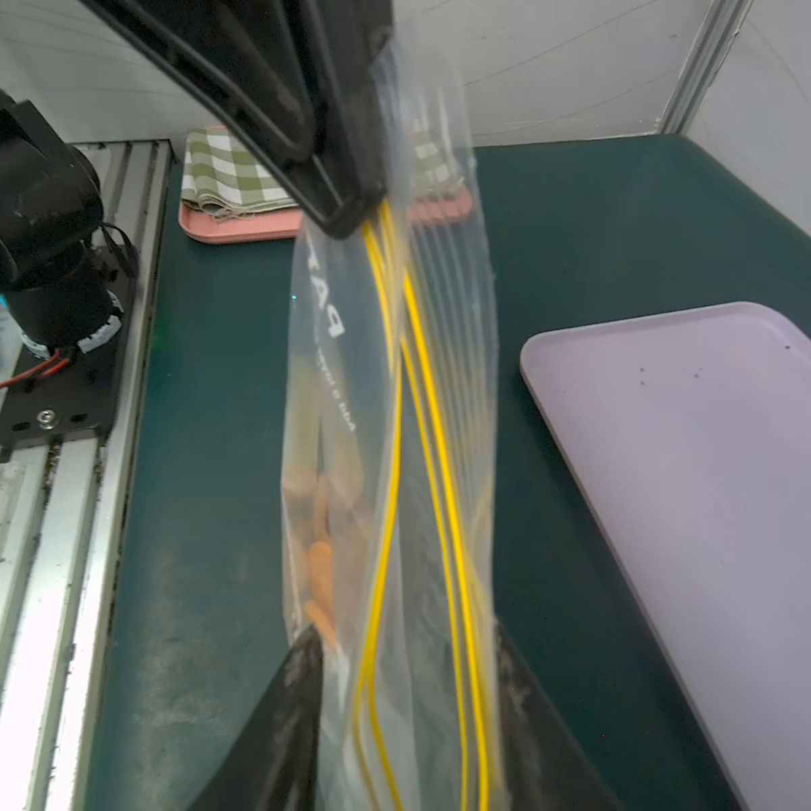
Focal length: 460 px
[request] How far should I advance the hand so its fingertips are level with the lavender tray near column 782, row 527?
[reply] About 181 mm
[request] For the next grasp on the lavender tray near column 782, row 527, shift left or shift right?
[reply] Right
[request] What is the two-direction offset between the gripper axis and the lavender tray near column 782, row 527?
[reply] 263 mm right; 128 mm down
